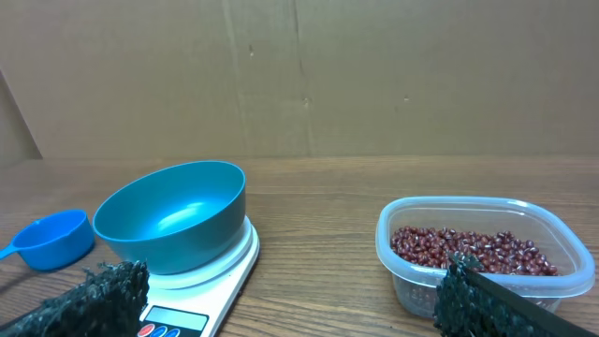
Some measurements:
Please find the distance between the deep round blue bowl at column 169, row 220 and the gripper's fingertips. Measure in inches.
14.0 in.
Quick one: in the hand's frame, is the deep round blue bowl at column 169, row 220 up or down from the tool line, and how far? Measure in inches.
Down 6.3 in.
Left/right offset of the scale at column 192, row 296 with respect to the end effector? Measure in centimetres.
Left 10.8 cm.
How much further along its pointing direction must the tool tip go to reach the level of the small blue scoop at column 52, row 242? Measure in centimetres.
23.8 cm.
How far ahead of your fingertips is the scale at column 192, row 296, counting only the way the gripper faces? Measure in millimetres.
153 mm.
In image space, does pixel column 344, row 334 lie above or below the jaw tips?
Below.
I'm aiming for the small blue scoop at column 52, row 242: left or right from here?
Left.
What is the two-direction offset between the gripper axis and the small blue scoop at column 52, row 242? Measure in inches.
Left 12.5 in and down 7.0 in.
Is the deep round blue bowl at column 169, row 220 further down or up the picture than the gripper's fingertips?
Up.
